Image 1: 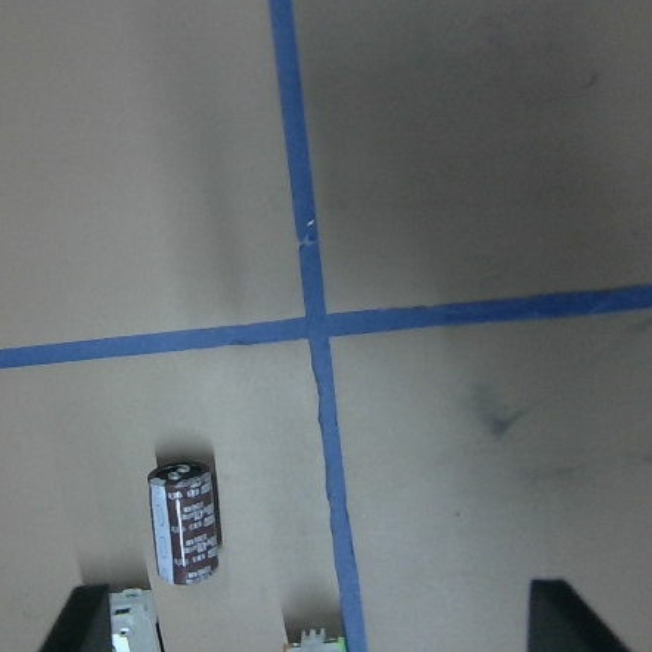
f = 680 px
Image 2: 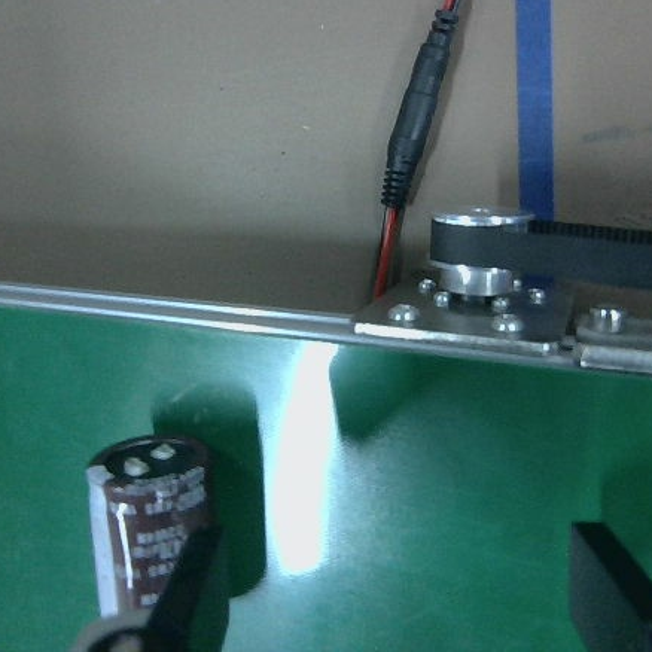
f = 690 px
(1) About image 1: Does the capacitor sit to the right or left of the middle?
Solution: left
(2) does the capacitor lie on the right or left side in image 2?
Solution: left
